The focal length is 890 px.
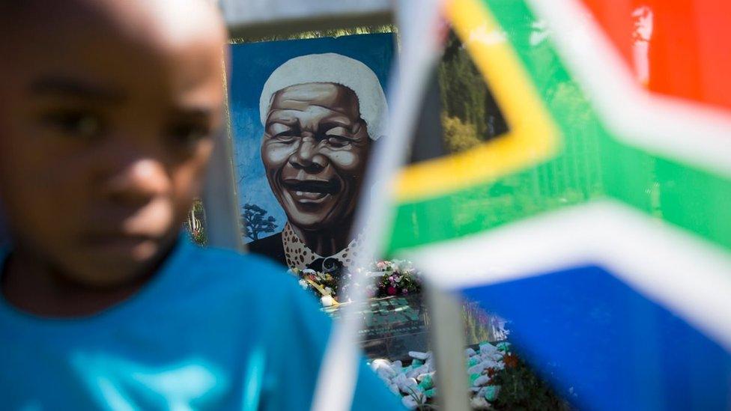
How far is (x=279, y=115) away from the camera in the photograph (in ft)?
26.5

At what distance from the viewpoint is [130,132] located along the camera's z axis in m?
0.91

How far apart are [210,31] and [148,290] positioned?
304 millimetres

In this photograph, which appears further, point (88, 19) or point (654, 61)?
point (654, 61)

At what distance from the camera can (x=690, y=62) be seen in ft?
3.44

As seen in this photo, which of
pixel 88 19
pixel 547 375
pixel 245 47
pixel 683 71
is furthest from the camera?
pixel 245 47

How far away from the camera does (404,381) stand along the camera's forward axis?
4672mm

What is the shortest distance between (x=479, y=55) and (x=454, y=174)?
16 centimetres

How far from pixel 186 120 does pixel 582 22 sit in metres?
0.51

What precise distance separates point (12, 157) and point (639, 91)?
2.38 feet

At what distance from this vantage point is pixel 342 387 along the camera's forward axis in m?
0.96

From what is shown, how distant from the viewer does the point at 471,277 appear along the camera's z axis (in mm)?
1154

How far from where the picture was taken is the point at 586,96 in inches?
43.9

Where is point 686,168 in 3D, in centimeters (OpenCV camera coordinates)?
(39, -5, 107)

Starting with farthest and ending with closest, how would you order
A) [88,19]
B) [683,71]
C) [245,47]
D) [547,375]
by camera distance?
[245,47]
[547,375]
[683,71]
[88,19]

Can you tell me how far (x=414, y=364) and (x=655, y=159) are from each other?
4.25 m

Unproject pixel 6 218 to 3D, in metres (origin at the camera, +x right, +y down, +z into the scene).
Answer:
(-0.42, 0.02, 1.03)

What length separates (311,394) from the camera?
1036 millimetres

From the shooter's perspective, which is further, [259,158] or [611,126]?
[259,158]

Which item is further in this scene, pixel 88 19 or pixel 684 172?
pixel 684 172

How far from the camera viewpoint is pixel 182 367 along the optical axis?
0.98 meters

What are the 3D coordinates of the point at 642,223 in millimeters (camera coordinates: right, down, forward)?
(341, 22, 1096)

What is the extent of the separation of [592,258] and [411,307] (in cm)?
565
